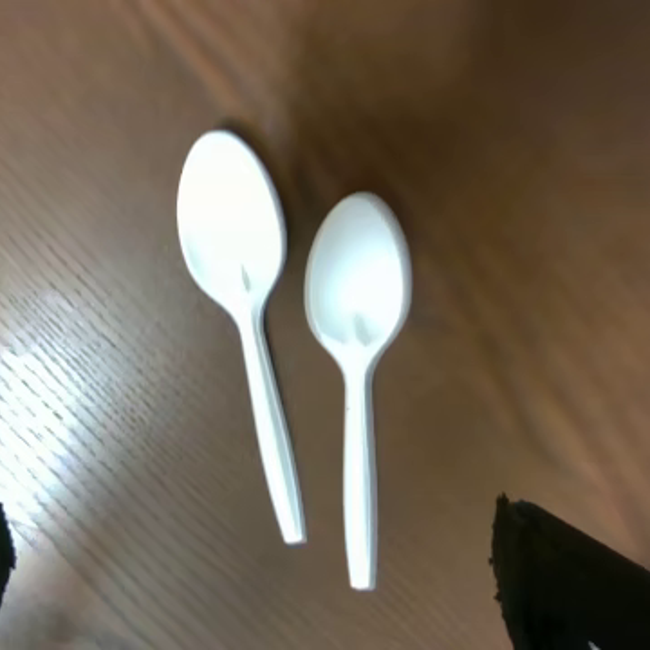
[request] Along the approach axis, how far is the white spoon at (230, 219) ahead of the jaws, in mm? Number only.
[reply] 138
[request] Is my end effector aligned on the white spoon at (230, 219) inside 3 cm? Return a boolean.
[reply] True
